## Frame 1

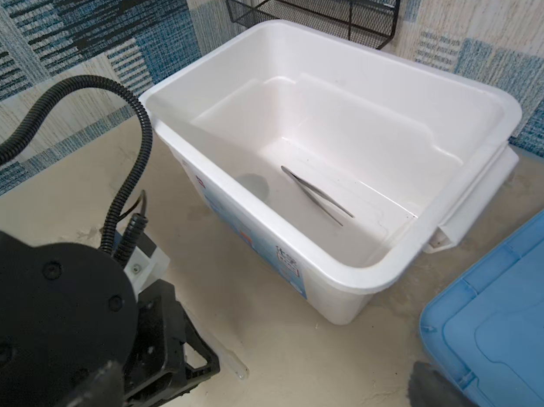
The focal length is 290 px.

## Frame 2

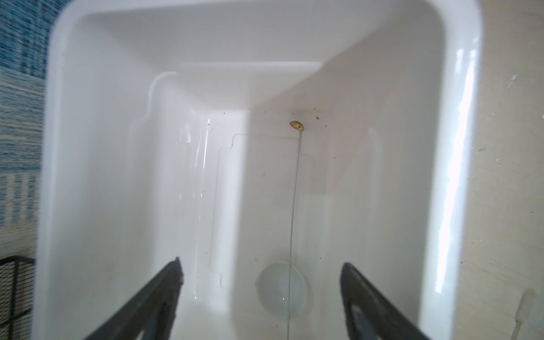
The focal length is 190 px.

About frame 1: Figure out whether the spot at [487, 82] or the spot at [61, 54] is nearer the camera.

The spot at [487, 82].

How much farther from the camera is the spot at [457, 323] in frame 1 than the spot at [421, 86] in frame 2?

224 millimetres.

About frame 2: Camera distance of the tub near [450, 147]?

79 millimetres.

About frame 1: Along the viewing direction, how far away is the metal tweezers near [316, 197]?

439 millimetres.

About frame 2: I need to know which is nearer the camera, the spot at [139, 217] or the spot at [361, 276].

The spot at [361, 276].

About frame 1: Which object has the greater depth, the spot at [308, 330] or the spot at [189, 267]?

The spot at [189, 267].

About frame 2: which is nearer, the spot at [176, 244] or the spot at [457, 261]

The spot at [457, 261].

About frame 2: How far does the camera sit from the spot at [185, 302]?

276 millimetres.

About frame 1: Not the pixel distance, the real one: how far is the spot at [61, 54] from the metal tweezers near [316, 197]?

547 millimetres.

